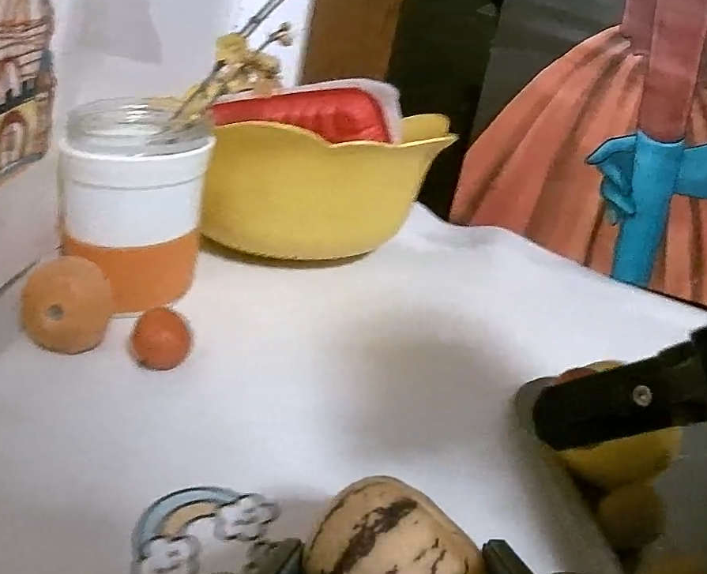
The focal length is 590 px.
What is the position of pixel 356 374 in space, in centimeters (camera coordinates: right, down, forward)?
(0.2, 4.4, 29.2)

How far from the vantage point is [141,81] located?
36.5cm

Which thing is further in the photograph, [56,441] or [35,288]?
[35,288]

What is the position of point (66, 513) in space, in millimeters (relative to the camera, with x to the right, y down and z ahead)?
(-103, 75, 178)

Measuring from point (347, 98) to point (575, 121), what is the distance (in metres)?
0.467

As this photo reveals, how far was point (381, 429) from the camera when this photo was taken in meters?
0.253

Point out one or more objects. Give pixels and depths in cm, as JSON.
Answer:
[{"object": "large orange fruit", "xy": [65, 305], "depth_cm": 25.5}, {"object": "white tablecloth", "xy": [349, 369], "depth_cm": 29.5}, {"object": "yellow bowl", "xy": [317, 196], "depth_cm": 35.0}, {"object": "white-and-orange jar", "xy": [133, 211], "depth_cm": 27.8}]

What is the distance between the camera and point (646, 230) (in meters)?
0.754

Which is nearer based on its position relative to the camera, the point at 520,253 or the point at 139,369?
the point at 139,369

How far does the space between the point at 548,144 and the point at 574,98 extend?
0.073 meters

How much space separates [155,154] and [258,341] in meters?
0.111

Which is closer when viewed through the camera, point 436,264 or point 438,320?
point 438,320

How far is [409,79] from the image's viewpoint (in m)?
0.720

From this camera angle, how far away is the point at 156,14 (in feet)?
1.173

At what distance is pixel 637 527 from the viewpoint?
19.3 centimetres

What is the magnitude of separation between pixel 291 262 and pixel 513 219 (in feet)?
1.515

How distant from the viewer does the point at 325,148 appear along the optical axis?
324 mm

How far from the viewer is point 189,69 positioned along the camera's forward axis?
44.1 centimetres
